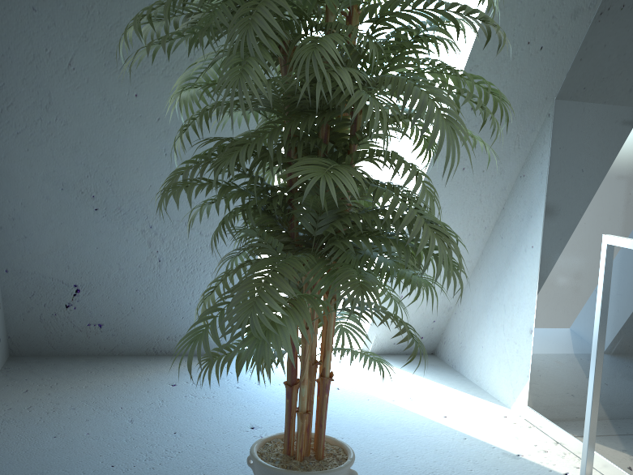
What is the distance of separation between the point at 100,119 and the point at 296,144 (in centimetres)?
115

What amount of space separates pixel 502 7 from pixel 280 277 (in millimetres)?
1620

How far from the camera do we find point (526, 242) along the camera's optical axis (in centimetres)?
313

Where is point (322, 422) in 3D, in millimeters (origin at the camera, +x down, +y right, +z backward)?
(492, 18, -1927)

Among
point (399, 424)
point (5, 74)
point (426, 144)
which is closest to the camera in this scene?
point (426, 144)

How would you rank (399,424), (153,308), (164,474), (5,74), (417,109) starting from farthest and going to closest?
(153,308)
(399,424)
(5,74)
(164,474)
(417,109)

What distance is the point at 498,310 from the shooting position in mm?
3358

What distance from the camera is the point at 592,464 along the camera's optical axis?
2.46 metres

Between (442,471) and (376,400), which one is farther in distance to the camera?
(376,400)

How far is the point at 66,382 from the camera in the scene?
3213 millimetres

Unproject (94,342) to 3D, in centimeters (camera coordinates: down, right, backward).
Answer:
(51, -109, -357)

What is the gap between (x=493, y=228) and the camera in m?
3.42

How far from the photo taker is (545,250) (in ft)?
9.76

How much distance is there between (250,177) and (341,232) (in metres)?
0.30

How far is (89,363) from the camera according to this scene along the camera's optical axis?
11.5 ft

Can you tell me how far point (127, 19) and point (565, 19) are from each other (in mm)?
1613

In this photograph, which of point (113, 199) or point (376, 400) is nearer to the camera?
point (113, 199)

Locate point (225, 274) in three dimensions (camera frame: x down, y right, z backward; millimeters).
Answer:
(103, -255, -2030)

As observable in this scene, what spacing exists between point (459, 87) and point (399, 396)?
1.79 meters

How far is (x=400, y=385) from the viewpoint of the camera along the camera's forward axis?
136 inches

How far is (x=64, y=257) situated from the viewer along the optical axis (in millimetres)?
3158

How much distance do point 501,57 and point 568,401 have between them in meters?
1.36

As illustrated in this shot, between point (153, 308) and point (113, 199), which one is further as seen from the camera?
point (153, 308)
